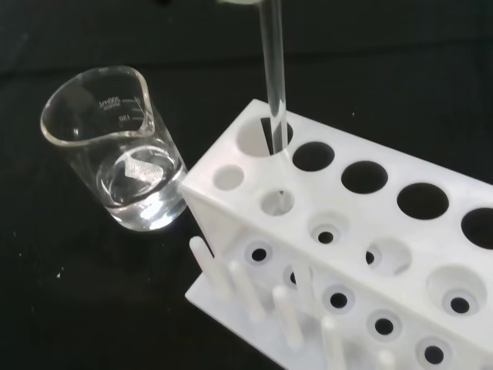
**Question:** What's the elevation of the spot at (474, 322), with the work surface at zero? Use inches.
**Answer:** 3.5 inches

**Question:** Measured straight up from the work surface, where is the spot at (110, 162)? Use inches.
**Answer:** 2.9 inches

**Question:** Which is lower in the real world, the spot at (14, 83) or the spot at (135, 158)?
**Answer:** The spot at (14, 83)

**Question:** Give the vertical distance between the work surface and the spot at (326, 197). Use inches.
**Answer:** 3.5 inches

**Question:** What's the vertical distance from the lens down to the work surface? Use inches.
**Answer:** 10.8 inches

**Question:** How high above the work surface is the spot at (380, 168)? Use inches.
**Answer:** 3.4 inches

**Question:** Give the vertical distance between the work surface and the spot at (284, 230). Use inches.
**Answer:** 3.5 inches

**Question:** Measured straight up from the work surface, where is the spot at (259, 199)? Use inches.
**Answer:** 3.5 inches

